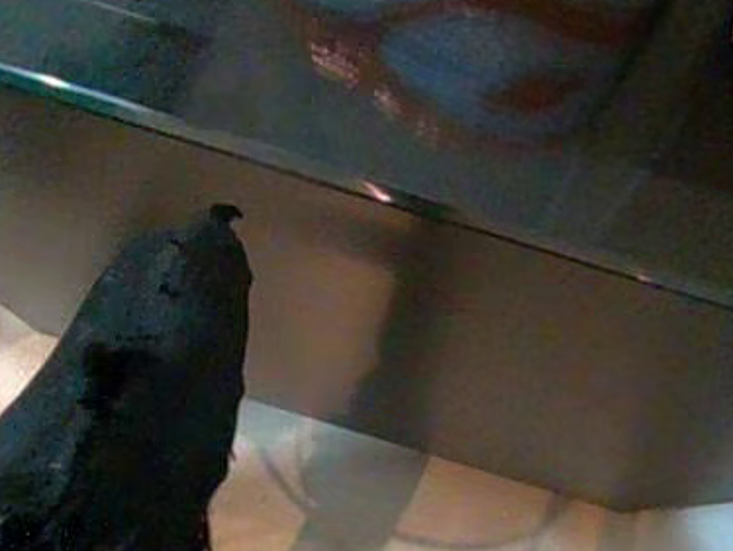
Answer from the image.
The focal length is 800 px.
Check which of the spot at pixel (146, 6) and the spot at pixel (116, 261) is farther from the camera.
the spot at pixel (146, 6)
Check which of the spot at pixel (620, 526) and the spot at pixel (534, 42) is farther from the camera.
the spot at pixel (620, 526)
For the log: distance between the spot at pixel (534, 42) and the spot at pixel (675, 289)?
8.5 cm
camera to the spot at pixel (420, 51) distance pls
23.6 cm
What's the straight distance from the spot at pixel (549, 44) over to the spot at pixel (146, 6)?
11.9 cm
